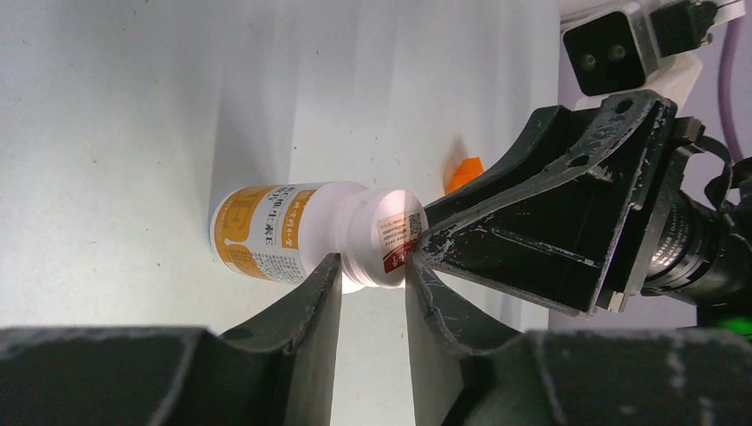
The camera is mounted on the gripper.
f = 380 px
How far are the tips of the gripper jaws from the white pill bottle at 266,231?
About 2.1 inches
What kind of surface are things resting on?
They are on a plain, flat, white or light grey surface.
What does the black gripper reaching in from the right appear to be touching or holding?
It appears to be at the cap end of a white bottle lying on its side.
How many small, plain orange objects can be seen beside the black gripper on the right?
Just one.
